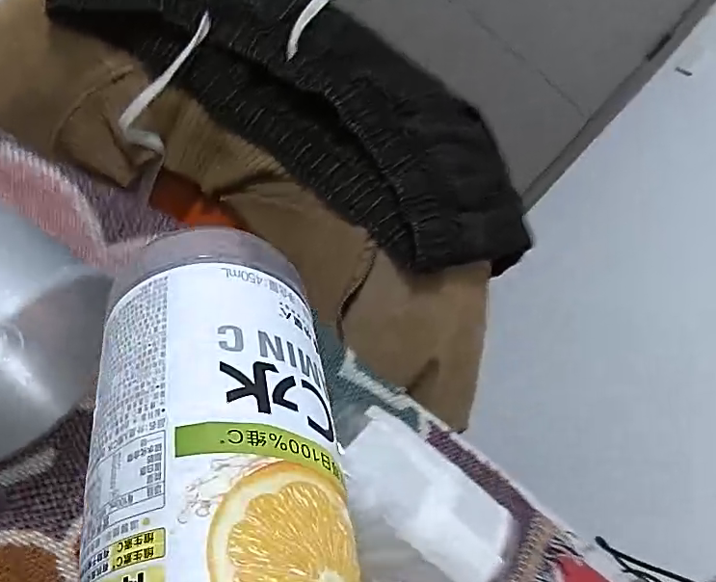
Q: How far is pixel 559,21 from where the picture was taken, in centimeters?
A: About 133.6 cm
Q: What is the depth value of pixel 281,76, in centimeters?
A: About 47.5 cm
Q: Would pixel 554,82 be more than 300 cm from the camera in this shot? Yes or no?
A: No
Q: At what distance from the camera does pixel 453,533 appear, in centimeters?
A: About 22.5 cm
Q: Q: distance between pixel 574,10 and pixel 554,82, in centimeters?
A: About 20.9 cm
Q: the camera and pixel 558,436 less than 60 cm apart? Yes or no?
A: No
